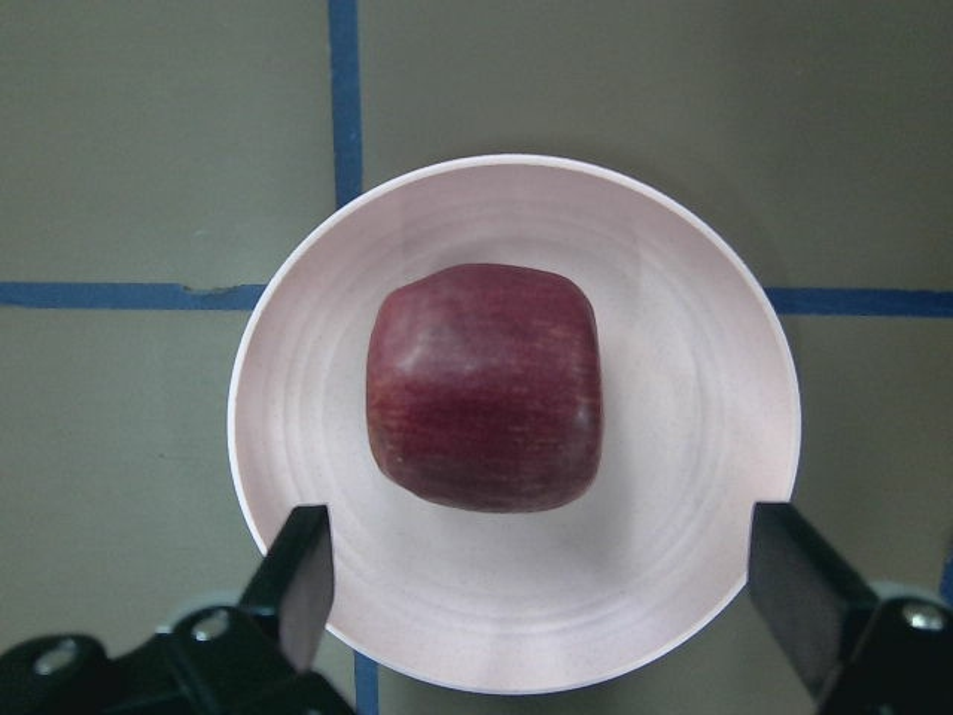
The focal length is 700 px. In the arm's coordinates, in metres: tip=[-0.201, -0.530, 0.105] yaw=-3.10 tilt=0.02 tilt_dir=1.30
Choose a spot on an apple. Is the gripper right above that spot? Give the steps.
Apple: pixel (484, 380)
Spot straight below the gripper: (534, 477)
Gap right in the picture ≈ -0.013 m
Gap up in the picture ≈ 0.028 m
Picture right, in the arm's axes = (cos(yaw), sin(yaw)) = (cos(-3.10), sin(-3.10)) = (-0.999, -0.042)
Picture up, in the arm's axes = (-sin(yaw), cos(yaw)) = (0.042, -0.999)
Move = gap right × picture right + gap up × picture up = -0.013 × (-0.999, -0.042) + 0.028 × (0.042, -0.999) = (0.014, -0.027) m
New position = tip + move = (-0.201, -0.530) + (0.014, -0.027) = (-0.187, -0.557) m
Length of the move = √(0.014² + (-0.027)²) = 0.030 m
Lined up (within 0.02 m)? 0.030 ≥ 0.02, so no
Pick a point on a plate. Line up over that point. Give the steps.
Plate: pixel (560, 599)
Spot straight below the gripper: (534, 477)
Gap right in the picture ≈ 0.013 m
Gap up in the picture ≈ -0.083 m
Picture right, in the arm's axes = (cos(yaw), sin(yaw)) = (cos(-3.10), sin(-3.10)) = (-0.999, -0.042)
Picture up, in the arm's axes = (-sin(yaw), cos(yaw)) = (0.042, -0.999)
Move = gap right × picture right + gap up × picture up = 0.013 × (-0.999, -0.042) + (-0.083) × (0.042, -0.999) = (-0.016, 0.082) m
New position = tip + move = (-0.201, -0.530) + (-0.016, 0.082) = (-0.217, -0.448) m
Length of the move = √((-0.016)² + 0.082²) = 0.084 m
Lined up before moving (within 0.02 m)? 0.084 ≥ 0.02, so no
